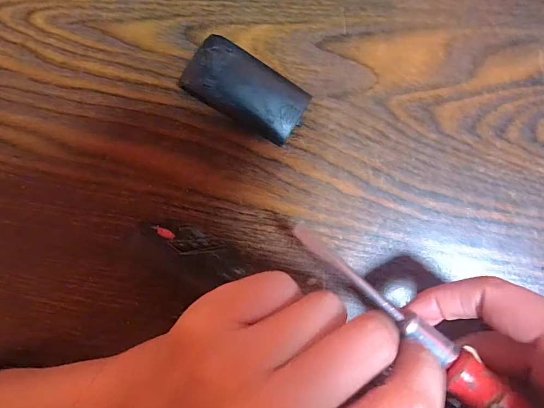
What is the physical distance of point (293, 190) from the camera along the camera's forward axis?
20.2cm

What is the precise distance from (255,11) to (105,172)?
125 mm

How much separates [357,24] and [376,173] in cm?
8.5

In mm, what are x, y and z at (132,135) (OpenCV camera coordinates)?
(-79, -39, 213)

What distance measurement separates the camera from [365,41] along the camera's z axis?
0.207m

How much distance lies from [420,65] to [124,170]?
0.174 metres

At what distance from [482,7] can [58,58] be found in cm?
24.1

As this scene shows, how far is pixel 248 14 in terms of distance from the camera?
213 mm

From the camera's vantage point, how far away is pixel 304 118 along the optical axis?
20.5 cm

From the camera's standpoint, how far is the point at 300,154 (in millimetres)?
203

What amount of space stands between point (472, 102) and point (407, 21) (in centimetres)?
5.7

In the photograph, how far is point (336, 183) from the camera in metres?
0.201

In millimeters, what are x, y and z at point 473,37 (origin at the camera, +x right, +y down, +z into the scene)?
(110, -91, 201)

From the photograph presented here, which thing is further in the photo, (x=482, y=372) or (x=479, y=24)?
(x=479, y=24)

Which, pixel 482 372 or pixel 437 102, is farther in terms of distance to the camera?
pixel 437 102

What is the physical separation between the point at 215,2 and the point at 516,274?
0.220 metres

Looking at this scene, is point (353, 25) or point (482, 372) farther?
point (353, 25)

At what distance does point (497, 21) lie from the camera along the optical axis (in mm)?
201

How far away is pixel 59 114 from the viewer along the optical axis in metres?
0.214

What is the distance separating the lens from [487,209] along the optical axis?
0.636ft

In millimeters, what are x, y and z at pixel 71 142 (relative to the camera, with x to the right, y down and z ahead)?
(-114, -35, 213)
